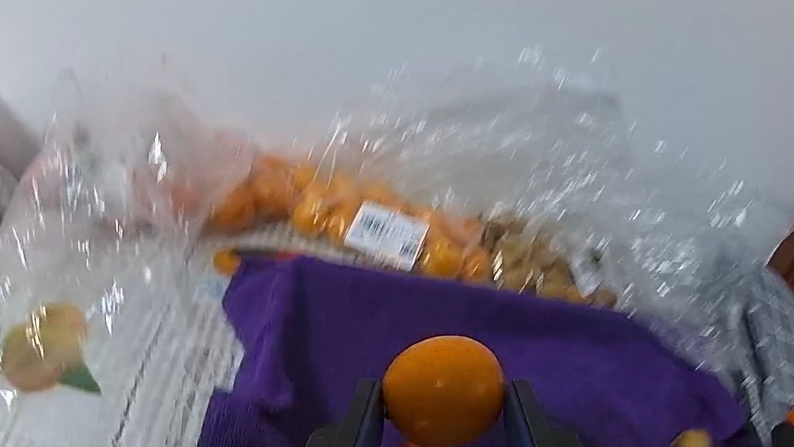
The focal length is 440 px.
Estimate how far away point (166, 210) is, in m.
0.232
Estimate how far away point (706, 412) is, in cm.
28.0
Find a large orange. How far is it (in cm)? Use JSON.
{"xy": [443, 388], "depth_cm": 11.1}
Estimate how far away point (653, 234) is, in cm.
35.5
